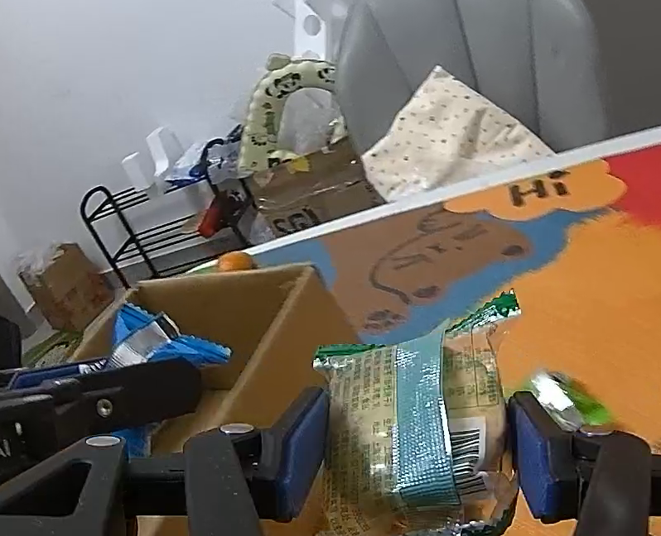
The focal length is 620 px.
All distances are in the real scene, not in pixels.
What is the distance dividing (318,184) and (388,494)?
5.835 ft

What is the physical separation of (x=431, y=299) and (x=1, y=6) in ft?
7.91

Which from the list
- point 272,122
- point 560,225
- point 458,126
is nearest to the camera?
point 560,225

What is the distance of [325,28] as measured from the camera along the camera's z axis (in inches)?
71.38

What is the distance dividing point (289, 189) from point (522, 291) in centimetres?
151.9

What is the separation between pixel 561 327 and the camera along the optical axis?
37.0 centimetres

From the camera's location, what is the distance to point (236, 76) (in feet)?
6.82

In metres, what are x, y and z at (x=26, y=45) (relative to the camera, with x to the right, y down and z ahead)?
(-1.244, -0.868, 2.159)

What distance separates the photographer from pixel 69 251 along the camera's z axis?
8.401ft

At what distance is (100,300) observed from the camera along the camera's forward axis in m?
2.65

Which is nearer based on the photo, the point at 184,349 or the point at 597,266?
the point at 184,349

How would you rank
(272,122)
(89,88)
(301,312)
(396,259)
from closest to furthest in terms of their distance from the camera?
1. (301,312)
2. (396,259)
3. (272,122)
4. (89,88)

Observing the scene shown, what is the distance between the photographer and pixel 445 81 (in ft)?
3.42

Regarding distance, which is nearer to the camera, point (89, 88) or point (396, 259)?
point (396, 259)

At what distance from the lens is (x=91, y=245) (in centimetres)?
261.7

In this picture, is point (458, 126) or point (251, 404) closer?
point (251, 404)

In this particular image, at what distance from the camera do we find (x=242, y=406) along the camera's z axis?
0.904 feet

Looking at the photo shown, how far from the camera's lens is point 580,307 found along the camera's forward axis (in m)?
0.38

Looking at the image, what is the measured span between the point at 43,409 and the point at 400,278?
15.24 inches

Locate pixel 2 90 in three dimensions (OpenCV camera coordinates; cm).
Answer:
(-141.7, -72.8, 229.1)

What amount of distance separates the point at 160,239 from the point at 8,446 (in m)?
2.47

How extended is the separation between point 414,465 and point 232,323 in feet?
0.96

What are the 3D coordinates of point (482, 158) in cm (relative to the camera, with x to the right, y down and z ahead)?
(25.6, -18.7, 102.0)
